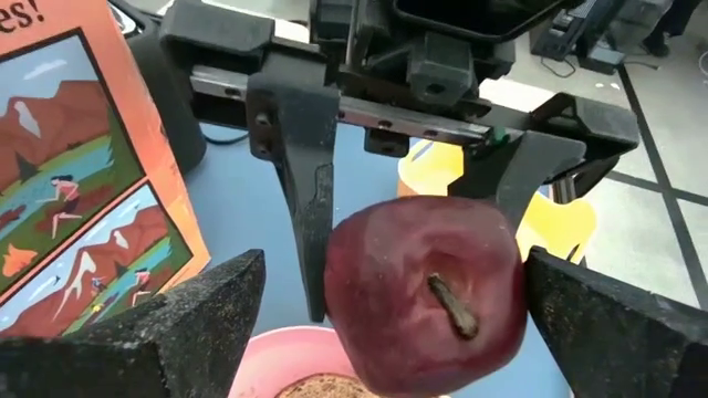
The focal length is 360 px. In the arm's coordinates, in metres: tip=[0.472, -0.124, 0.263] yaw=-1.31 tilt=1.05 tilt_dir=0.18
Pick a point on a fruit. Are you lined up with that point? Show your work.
Fruit: pixel (426, 302)
Spot straight below the gripper: (389, 261)
Error right in the picture ≈ 0.006 m
Error up in the picture ≈ -0.018 m
Picture right, in the arm's axes = (cos(yaw), sin(yaw)) = (cos(-1.31), sin(-1.31)) = (0.258, -0.966)
Picture up, in the arm's axes = (-sin(yaw), cos(yaw)) = (0.966, 0.258)
Move = error right × picture right + error up × picture up = 0.006 × (0.258, -0.966) + (-0.018) × (0.966, 0.258) = (-0.016, -0.010) m
New position = tip + move = (0.472, -0.124) + (-0.016, -0.010) = (0.456, -0.134) m
Length of the move = √((-0.016)² + (-0.010)²) = 0.019 m
Lined up (within 0.02 m)? 0.019 < 0.02, so yes
